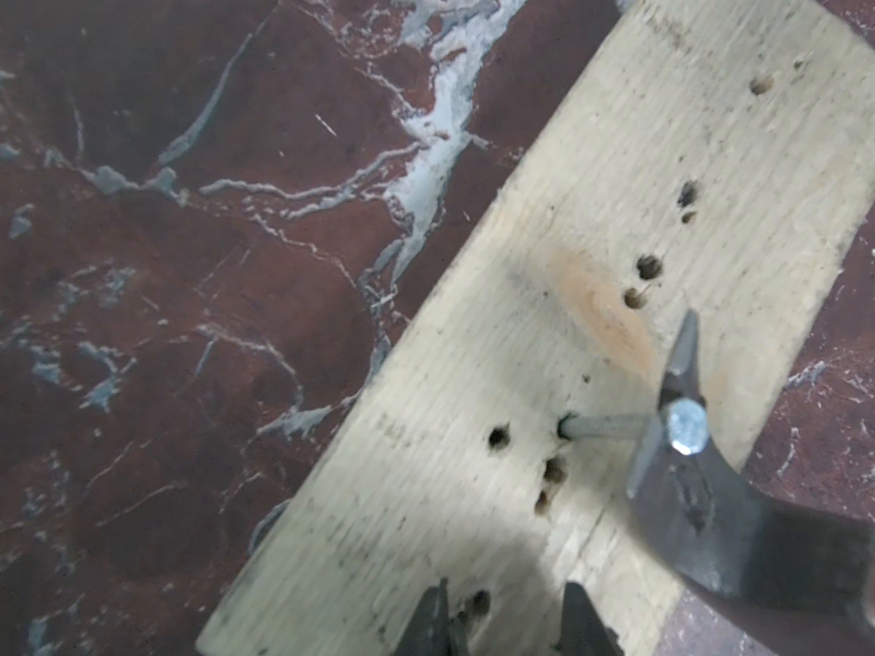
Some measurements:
What is the current distance between the fingertips and the board at 676,136?
Answer:
About 107 millimetres
What is the up/down distance the TCP must travel in the tool frame to align with the nail at 607,427?
Answer:
Up 22 millimetres
Side offset from my fingertips to the nail at 607,427?
Answer:
Right 22 millimetres
From the tips of the fingers, how far forward along the approach axis is the nail at 607,427?
Answer:
About 23 millimetres
